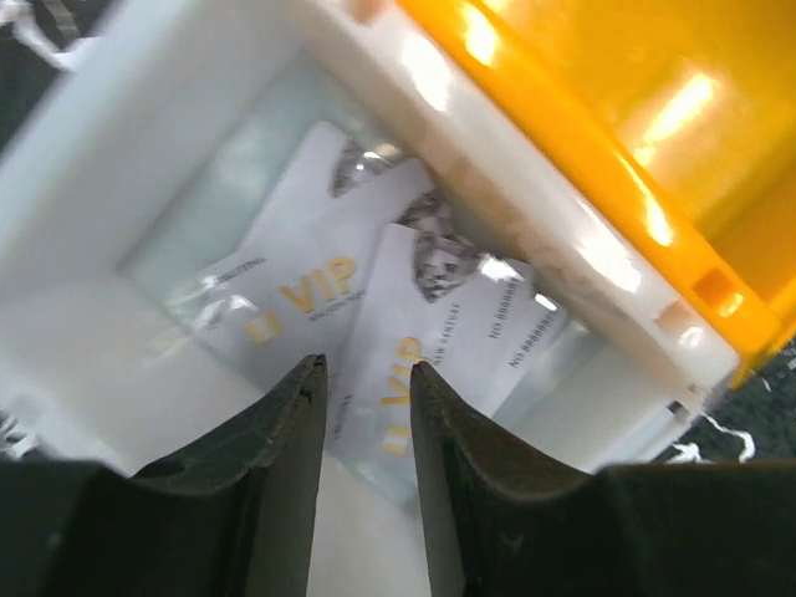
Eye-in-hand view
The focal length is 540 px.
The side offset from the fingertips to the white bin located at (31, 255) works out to 7.6 cm to the left.
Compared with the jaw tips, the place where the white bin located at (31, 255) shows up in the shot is higher.
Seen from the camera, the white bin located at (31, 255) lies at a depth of 12.2 cm.
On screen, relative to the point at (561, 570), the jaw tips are higher.
